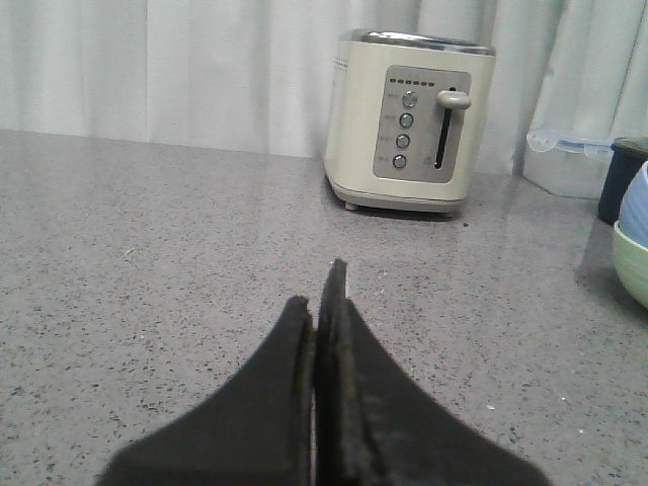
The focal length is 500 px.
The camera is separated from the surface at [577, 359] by 0.304m.
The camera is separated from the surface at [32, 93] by 0.716m.
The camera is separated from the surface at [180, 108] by 0.733m.
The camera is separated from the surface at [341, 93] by 0.529m.
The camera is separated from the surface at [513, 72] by 0.727m.
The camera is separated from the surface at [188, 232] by 0.437m.
